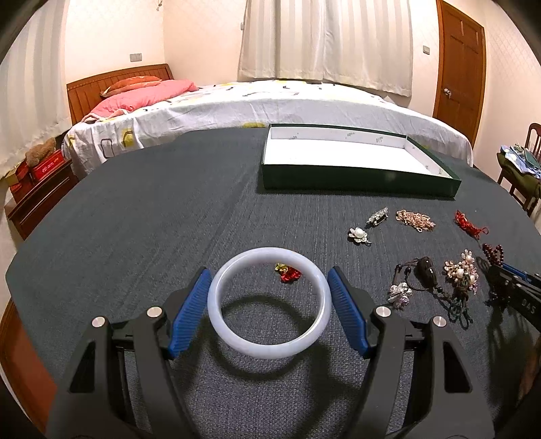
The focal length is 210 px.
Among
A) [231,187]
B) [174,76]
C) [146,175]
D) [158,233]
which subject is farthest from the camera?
[174,76]

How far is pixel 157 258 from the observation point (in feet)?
0.586

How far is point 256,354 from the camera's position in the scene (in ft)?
0.263

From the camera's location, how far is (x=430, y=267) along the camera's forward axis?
14.3cm

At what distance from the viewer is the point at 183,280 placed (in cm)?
16.1

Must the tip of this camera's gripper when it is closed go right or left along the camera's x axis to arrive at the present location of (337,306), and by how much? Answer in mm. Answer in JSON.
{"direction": "right", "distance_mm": 34}

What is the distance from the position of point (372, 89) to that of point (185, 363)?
7.240ft

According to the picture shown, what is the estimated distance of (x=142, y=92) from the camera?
3.123 feet

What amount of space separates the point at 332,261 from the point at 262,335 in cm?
8.7

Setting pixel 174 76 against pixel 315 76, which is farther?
pixel 174 76

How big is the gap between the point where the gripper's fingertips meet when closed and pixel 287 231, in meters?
0.080

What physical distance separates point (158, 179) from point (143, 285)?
212mm

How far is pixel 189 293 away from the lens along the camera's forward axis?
0.086 m

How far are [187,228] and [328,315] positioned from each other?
171 mm

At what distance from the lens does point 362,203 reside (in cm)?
23.8

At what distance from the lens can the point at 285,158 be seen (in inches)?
13.30

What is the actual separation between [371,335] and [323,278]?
5.2cm

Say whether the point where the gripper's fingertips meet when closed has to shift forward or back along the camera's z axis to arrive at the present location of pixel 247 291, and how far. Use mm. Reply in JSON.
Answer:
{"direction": "forward", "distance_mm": 24}

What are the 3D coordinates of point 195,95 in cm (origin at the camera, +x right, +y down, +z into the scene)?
(-44.2, -73.2, 102.2)

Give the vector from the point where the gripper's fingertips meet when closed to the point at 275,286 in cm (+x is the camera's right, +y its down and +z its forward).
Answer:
(0.4, 1.8, 2.7)

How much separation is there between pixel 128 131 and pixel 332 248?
0.903 meters

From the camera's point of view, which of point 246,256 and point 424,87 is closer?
point 246,256

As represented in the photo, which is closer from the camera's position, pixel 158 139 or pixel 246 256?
pixel 246 256

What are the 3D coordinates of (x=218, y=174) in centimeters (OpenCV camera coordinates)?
(-7.8, -6.6, 30.4)

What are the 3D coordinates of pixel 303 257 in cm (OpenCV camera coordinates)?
(2.0, 2.3, 12.3)

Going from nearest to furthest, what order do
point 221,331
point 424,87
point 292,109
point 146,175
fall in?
point 221,331 < point 146,175 < point 292,109 < point 424,87

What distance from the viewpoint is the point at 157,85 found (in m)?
1.114
